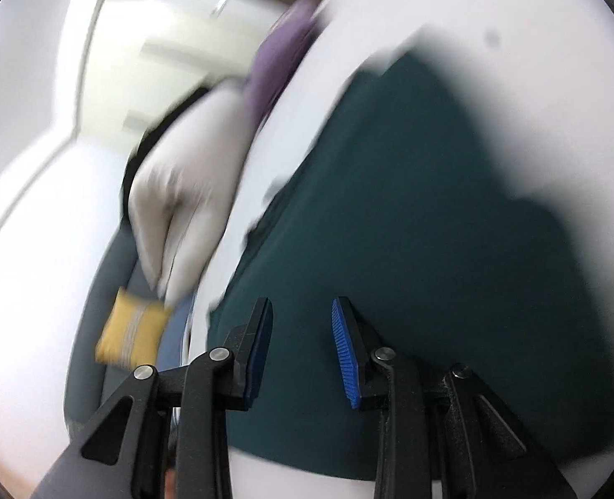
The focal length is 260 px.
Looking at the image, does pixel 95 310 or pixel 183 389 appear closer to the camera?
pixel 183 389

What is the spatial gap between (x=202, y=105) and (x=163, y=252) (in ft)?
2.163

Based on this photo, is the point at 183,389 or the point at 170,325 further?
the point at 170,325

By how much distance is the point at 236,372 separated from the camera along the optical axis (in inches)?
2.88

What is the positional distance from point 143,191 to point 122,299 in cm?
103.4

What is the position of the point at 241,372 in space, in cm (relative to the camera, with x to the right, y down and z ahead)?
(-2.0, 3.9, 7.3)

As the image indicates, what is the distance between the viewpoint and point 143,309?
4.177ft

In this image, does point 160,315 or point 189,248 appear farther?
point 160,315

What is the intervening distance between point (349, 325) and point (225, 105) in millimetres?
1158

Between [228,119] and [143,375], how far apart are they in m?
1.062

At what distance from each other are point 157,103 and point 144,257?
71.63 inches

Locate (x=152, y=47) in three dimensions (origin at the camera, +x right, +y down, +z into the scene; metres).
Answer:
(-1.338, -1.737, 1.406)

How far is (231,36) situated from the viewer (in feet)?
5.198

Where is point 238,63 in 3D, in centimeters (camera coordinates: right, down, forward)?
(-60.3, -163.6, 179.0)

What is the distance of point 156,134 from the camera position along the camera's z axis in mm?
917

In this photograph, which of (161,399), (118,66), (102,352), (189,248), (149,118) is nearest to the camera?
(161,399)

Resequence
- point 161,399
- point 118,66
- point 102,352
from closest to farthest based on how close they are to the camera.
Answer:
point 161,399
point 102,352
point 118,66

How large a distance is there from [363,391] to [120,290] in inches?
71.84

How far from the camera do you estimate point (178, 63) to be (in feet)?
5.349

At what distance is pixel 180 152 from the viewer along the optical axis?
2.315 feet

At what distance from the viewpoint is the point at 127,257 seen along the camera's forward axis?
151.8cm

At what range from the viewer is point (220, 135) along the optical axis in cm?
84.2

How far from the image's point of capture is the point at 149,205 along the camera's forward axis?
694mm
